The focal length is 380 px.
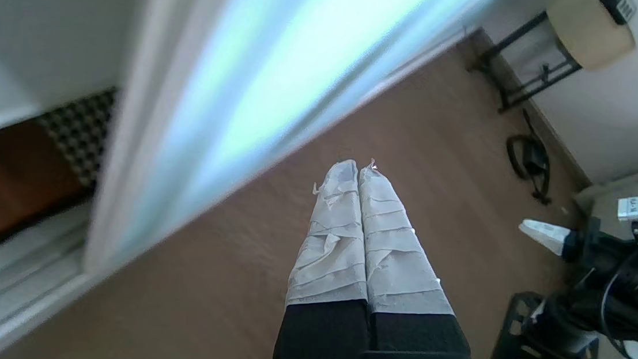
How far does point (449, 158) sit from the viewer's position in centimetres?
168.3

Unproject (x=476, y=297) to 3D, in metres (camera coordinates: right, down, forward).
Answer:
(0.591, 0.444, 1.390)

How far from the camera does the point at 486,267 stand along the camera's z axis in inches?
59.18

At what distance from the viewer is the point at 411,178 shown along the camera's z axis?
1.465 metres

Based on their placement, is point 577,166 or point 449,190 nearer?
point 449,190

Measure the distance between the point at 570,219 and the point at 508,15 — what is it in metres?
1.138

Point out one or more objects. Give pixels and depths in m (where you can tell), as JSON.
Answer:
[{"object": "door", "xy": [271, 88]}, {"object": "wooden floor", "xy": [208, 301], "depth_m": 0.849}, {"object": "cushion", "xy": [12, 181], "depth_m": 0.576}]

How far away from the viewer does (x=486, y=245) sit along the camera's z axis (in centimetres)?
156.2

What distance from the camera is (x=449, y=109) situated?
185.1 centimetres

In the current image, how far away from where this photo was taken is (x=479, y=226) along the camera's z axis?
1.592 meters

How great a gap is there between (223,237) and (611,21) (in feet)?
5.683

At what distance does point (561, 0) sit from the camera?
1.632 metres

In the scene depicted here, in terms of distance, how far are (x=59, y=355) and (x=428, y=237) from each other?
3.705 feet

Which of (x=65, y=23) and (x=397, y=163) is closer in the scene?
(x=65, y=23)

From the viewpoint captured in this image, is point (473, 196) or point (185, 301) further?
point (473, 196)

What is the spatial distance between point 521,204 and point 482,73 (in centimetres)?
80.9

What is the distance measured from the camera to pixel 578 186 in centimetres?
223.4

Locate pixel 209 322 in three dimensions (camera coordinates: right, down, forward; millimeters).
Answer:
(-246, 322, 830)
